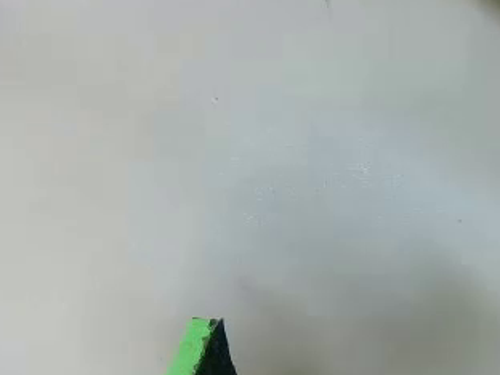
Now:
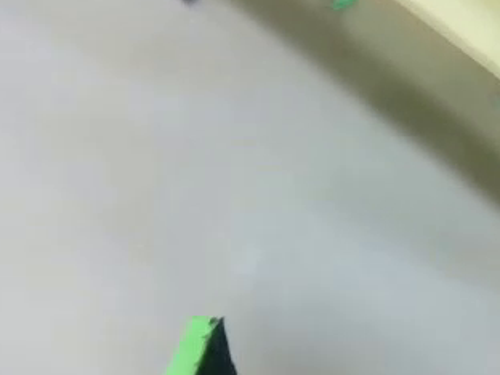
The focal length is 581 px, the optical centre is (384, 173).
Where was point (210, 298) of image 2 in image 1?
[194, 264]
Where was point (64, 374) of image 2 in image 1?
[0, 371]
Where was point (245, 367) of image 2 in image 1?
[249, 368]
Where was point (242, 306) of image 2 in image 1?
[242, 276]
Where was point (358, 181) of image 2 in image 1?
[422, 79]
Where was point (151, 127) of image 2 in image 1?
[106, 6]
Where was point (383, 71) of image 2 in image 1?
out of view
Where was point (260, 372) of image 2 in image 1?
out of view
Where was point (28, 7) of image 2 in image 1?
out of view
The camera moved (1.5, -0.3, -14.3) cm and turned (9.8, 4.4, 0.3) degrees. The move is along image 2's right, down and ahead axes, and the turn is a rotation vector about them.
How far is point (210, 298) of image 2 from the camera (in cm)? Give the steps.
In image 1: (194, 264)
Lens distortion: too large to triangulate
Depth ≈ 36.3 cm
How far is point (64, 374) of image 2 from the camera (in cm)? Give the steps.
In image 1: (0, 371)
Lens distortion: too large to triangulate
Depth ≈ 33.2 cm
